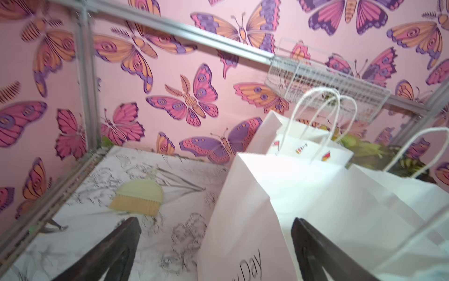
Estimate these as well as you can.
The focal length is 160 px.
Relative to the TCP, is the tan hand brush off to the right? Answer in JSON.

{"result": false}

